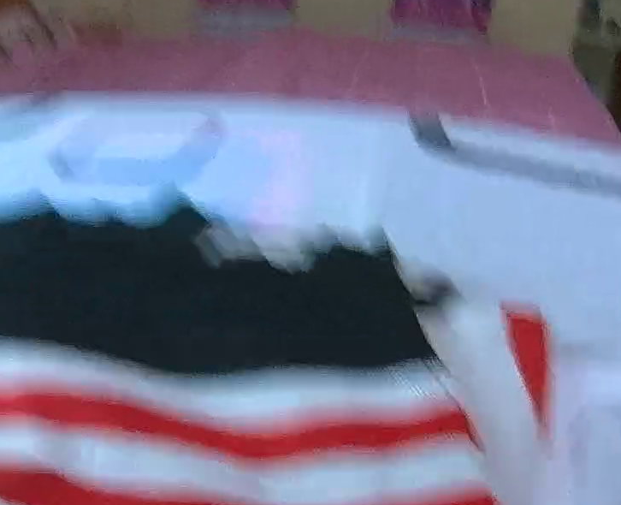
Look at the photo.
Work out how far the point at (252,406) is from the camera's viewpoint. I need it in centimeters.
From the lens, the point at (252,406) is about 20.7 cm away.
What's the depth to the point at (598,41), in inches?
Along the camera's viewing axis, the point at (598,41) is 100.6 in out.
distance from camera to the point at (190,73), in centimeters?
The point at (190,73) lies at roughly 159.9 cm from the camera.
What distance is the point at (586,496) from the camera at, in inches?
Relative to the camera, the point at (586,496) sits at a depth of 7.6 in.
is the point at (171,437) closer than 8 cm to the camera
No.
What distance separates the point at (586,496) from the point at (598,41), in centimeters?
The direct distance between the point at (586,496) and the point at (598,41) works out to 284.3 cm.
